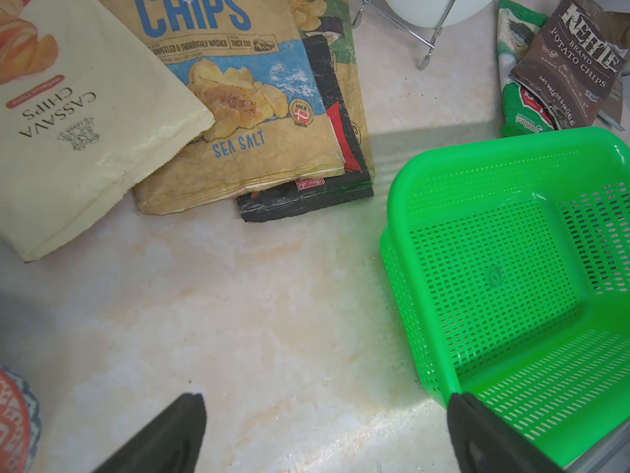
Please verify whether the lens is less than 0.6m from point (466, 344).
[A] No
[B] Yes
B
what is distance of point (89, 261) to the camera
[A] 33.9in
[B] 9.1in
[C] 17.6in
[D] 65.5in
B
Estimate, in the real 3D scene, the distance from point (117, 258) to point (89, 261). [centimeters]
2.1cm
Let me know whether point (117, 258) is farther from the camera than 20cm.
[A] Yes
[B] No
A
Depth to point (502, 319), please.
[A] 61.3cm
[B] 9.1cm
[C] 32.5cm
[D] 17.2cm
C
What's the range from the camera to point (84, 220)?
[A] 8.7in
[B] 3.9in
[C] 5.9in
A
